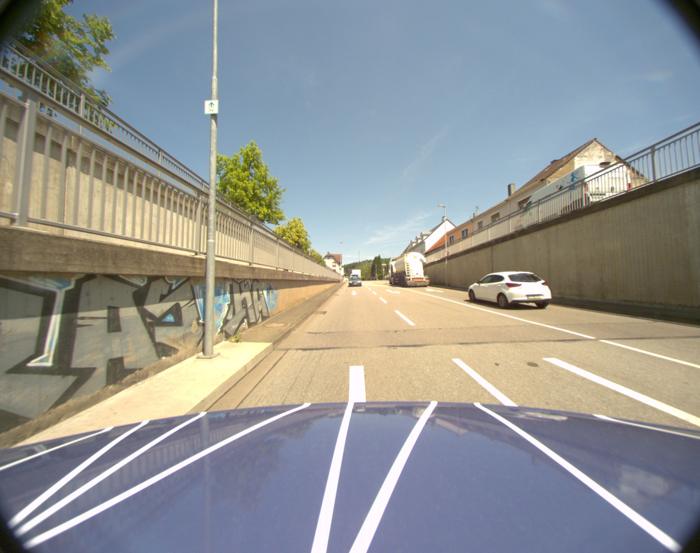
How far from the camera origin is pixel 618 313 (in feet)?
28.8

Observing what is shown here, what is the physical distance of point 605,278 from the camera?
9.52m

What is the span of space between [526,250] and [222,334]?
15.6 meters

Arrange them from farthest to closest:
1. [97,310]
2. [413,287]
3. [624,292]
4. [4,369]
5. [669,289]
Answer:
[413,287] → [624,292] → [669,289] → [97,310] → [4,369]

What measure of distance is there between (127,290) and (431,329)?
7201mm

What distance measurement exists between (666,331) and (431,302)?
8.79 m

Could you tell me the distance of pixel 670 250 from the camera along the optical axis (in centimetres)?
754

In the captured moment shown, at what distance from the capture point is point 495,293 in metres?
10.2

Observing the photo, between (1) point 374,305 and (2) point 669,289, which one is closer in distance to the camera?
(2) point 669,289

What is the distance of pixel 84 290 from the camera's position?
8.25 feet

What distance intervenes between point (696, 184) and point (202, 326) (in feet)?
43.2

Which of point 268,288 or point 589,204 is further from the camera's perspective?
point 589,204

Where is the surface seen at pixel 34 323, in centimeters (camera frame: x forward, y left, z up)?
(219, 283, -39)

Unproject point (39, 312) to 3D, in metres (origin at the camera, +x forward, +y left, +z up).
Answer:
(2.25, 2.85, -0.30)

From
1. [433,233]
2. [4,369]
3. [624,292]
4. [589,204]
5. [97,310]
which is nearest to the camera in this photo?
[4,369]

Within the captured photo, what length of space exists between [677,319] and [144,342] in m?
13.3

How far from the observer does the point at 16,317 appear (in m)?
2.06

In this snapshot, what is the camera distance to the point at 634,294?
853cm

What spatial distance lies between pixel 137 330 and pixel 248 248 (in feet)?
12.7

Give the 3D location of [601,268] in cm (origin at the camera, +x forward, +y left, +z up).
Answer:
(964, -982, 41)

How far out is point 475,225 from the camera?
34466mm

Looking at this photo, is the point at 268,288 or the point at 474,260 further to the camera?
the point at 474,260

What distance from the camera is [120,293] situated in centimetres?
302
